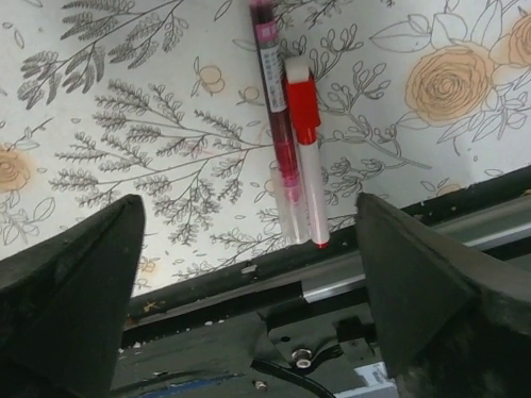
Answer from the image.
Looking at the image, is the white pen at (x=301, y=84) situated on the gripper's left or right? right
How far forward along the tool axis does the white pen at (x=301, y=84) sit relative to the gripper's fingertips? Use cm. Digits only. 6.3
